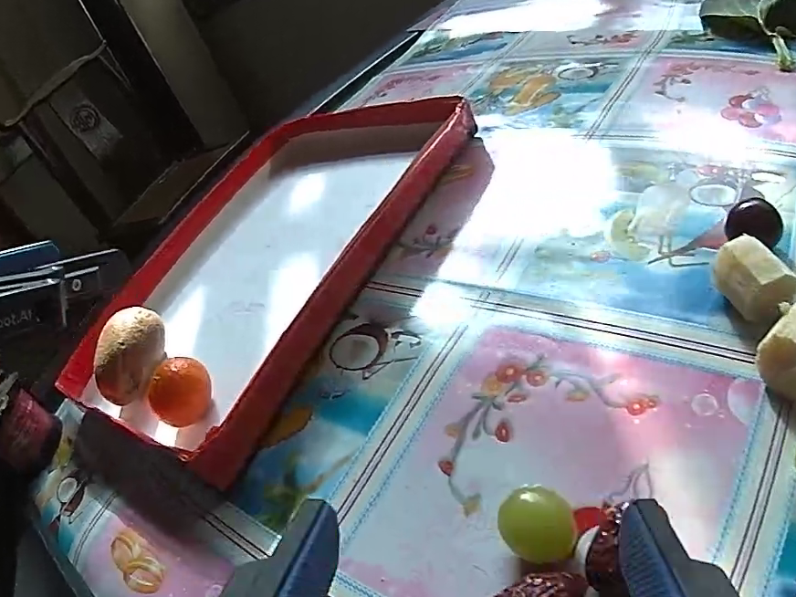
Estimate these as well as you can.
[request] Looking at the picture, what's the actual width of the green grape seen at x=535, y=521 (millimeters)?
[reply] It's about 24 mm across.
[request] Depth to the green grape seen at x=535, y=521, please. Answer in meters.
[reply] It's roughly 0.170 m from the lens.
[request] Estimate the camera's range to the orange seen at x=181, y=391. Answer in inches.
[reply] Maybe 10.1 in.
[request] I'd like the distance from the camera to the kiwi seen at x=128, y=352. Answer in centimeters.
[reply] Maybe 28.9 cm.
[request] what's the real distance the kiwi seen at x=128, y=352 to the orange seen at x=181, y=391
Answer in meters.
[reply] Best guess: 0.070 m.
